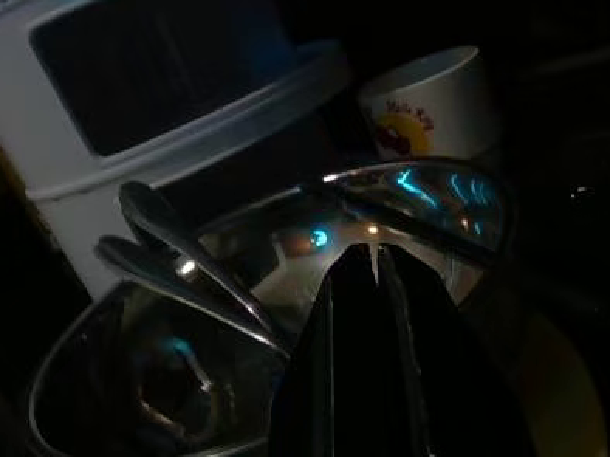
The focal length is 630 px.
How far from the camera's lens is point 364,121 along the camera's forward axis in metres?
0.43

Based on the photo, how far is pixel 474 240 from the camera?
7.22 inches

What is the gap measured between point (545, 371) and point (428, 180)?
7.4cm

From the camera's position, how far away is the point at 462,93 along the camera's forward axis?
0.38m

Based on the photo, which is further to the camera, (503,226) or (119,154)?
(119,154)

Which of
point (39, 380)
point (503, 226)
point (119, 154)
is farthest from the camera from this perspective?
point (119, 154)

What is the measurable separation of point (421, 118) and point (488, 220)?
211 millimetres

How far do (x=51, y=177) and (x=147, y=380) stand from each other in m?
0.18

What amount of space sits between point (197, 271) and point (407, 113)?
0.621ft

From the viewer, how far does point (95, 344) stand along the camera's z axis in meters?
0.24

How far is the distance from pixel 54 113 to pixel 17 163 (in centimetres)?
6.5

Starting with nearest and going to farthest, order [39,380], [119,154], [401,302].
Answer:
[401,302], [39,380], [119,154]

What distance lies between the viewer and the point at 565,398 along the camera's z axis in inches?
7.44

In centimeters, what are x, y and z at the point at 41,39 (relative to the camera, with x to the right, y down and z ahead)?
(-14.0, -10.1, 32.0)

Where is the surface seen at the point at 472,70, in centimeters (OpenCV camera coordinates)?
(10.9, -10.3, 38.2)

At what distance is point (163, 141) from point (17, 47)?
0.297 ft

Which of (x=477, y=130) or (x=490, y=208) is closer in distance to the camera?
(x=490, y=208)

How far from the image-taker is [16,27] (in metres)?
0.32

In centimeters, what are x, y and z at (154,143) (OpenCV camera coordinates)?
(-8.3, -4.8, 33.7)

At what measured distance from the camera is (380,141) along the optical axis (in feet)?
1.33

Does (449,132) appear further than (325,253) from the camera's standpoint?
Yes

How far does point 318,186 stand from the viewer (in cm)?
25.0

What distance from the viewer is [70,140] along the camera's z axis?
0.34m
